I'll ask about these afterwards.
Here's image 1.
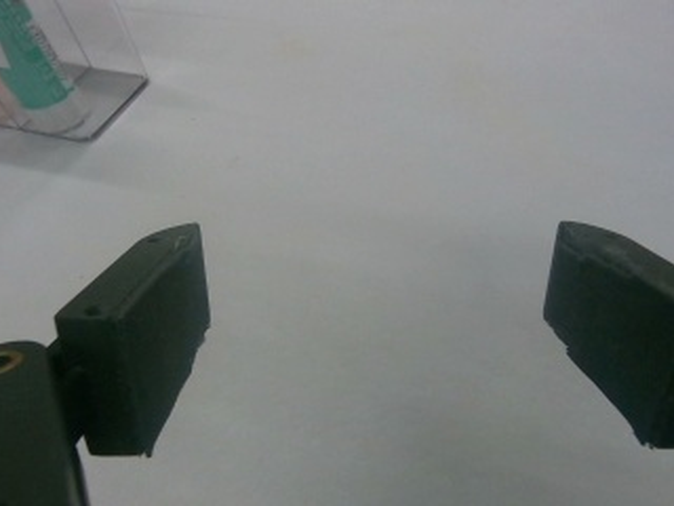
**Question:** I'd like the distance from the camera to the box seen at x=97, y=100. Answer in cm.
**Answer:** I'd estimate 23.6 centimeters.

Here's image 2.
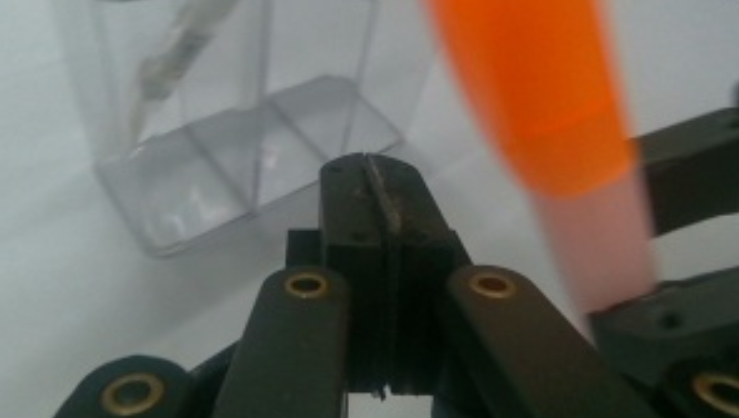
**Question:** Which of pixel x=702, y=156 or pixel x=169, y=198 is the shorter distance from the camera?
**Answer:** Pixel x=702, y=156 is the nearer one.

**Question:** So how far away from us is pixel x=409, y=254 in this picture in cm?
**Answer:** The depth is 7.3 centimeters.

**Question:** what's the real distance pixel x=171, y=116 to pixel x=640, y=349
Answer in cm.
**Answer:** 12.0 centimeters or so.

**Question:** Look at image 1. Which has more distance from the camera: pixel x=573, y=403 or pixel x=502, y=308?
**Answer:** Pixel x=502, y=308, I'd say.

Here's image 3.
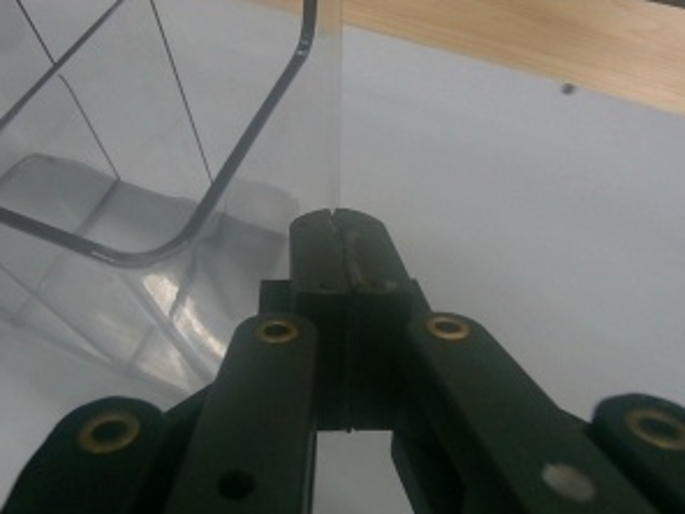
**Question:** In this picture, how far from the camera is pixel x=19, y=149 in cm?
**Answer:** Approximately 18.5 centimeters.

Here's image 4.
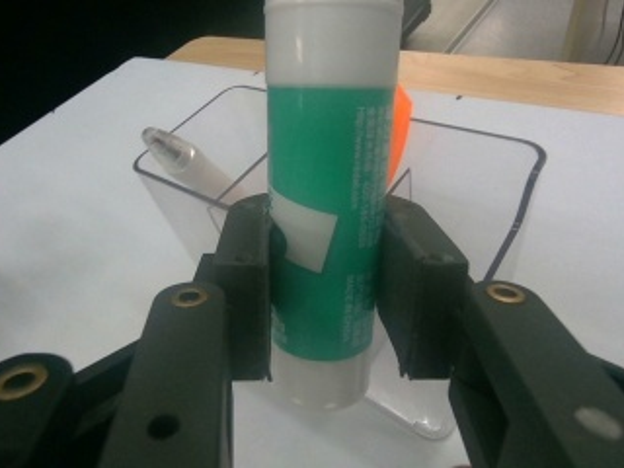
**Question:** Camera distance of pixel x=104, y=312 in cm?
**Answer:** I'd say 24.2 centimeters.

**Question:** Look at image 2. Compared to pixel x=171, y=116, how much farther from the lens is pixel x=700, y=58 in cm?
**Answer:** by 21.5 centimeters

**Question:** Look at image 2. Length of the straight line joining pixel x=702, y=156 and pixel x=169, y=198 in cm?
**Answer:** Around 14.0 centimeters, point to point.

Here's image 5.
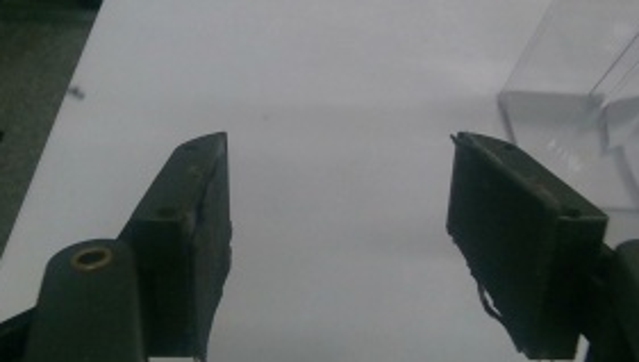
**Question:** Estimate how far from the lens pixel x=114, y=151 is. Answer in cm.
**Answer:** Its depth is about 17.6 centimeters.

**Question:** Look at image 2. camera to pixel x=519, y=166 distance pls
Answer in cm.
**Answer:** About 7.2 centimeters from the camera.

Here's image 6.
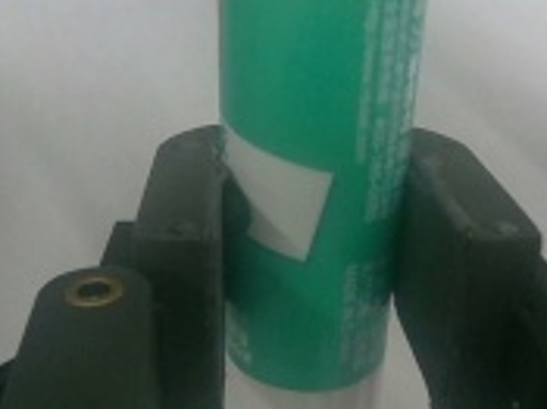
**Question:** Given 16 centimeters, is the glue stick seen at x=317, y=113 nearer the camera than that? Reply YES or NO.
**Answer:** YES

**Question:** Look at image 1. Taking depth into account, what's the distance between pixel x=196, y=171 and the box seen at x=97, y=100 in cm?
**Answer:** Just about 7.5 centimeters.

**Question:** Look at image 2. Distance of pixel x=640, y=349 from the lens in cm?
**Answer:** The camera is 8.7 centimeters from pixel x=640, y=349.

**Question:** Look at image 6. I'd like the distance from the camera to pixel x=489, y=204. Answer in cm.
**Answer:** That's 7.3 centimeters.

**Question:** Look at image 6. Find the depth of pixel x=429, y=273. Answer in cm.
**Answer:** That's 7.6 centimeters.

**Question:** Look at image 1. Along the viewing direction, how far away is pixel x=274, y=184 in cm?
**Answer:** It's roughly 20.5 centimeters from the lens.

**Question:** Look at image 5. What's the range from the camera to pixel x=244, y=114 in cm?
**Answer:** It's 19.4 centimeters away.

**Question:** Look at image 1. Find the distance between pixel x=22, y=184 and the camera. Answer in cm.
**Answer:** I'd estimate 21.6 centimeters.

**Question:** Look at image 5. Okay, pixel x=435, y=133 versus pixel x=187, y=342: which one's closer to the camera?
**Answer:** Pretty sure it's pixel x=187, y=342.

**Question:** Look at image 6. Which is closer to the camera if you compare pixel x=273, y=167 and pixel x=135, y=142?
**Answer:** Pixel x=273, y=167, by the look of it.

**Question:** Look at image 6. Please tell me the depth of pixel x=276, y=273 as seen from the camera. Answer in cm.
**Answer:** That's 8.2 centimeters.

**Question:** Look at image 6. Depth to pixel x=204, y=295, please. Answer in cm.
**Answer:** About 6.8 centimeters from the camera.

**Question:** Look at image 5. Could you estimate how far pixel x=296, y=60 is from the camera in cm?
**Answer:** Its depth is about 21.4 centimeters.

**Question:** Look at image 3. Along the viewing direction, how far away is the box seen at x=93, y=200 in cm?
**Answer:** Depth: 17.2 centimeters.

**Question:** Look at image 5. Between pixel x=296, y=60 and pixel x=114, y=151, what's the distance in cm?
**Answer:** Best guess: 8.6 centimeters.

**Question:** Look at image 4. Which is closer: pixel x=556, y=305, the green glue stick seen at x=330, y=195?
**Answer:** the green glue stick seen at x=330, y=195

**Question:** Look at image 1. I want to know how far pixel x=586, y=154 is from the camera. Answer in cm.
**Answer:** Close to 20.5 centimeters.

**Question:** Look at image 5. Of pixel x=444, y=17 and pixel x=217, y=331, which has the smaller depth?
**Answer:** Pixel x=217, y=331 is nearer.

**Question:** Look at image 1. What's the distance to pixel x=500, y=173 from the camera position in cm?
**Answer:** 20.1 centimeters from the camera.

